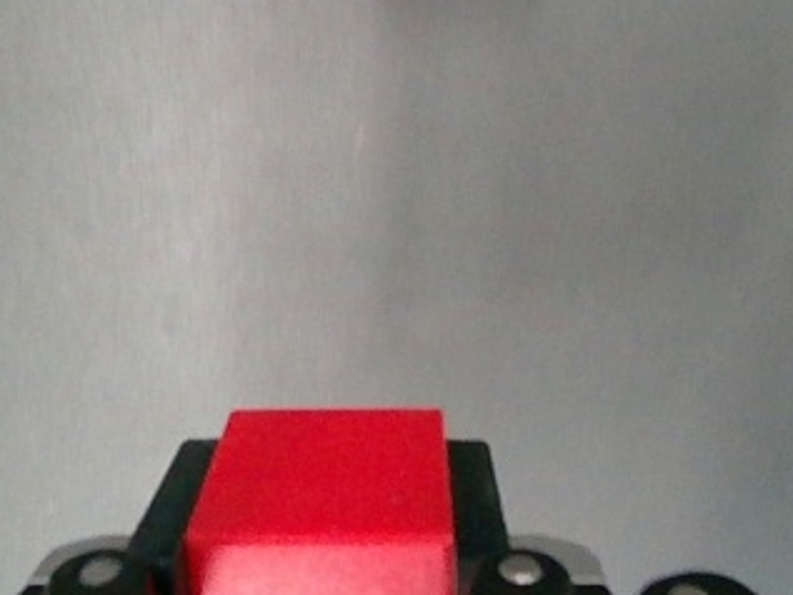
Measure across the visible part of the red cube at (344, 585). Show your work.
True span ≈ 3.5 cm
Edge pixels: (183, 585), (456, 585)
Apparent span = 456 - 183 = 273 px
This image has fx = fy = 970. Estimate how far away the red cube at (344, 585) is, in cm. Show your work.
Distance from the camera = focal length × true span / apparent span = 970 × 3.5 / 273 = 12.4 cm
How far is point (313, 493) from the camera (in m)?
0.135
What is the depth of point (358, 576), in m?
0.125
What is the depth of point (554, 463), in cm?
30.6
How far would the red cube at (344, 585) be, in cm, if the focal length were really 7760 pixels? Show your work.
Distance from the camera = focal length × true span / apparent span = 7760 × 3.5 / 273 = 99.5 cm
